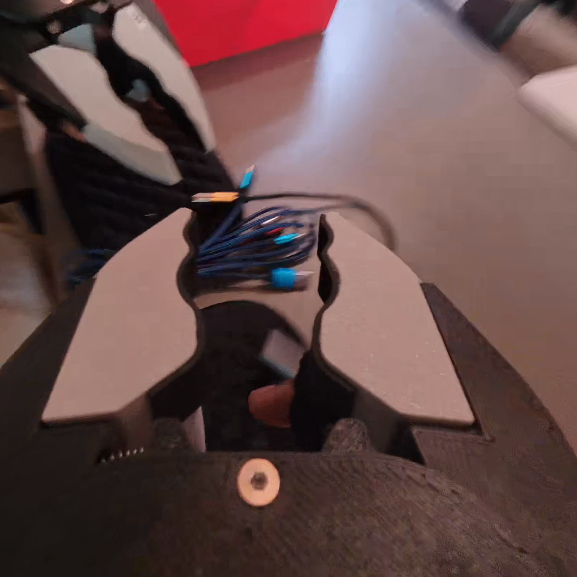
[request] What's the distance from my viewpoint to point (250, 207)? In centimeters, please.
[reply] Measured from the camera, point (250, 207) is 28.6 cm away.
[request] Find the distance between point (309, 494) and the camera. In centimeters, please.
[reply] The distance from the camera to point (309, 494) is 5.4 cm.
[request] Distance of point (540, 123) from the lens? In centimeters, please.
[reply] In this image, the depth of point (540, 123) is roughly 40.9 cm.
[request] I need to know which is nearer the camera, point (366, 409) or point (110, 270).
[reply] In this photo, of point (366, 409) and point (110, 270), the one closer to the camera is point (366, 409).
